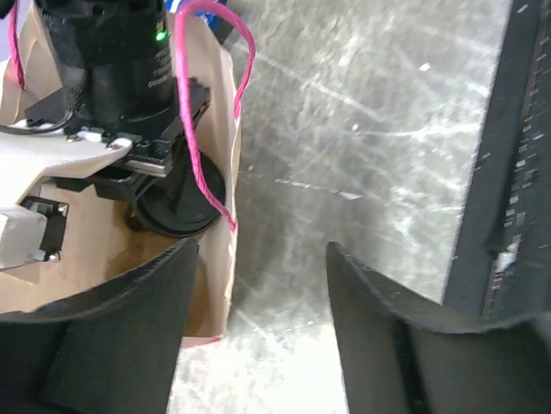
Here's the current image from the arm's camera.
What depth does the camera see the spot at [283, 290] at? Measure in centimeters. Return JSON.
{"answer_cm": 39}
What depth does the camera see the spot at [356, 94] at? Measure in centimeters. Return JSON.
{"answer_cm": 42}
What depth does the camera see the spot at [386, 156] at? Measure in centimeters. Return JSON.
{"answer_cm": 39}
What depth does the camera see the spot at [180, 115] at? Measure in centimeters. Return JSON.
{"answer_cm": 19}
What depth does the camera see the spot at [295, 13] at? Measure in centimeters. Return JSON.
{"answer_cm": 50}
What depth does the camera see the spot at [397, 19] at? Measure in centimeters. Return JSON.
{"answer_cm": 43}
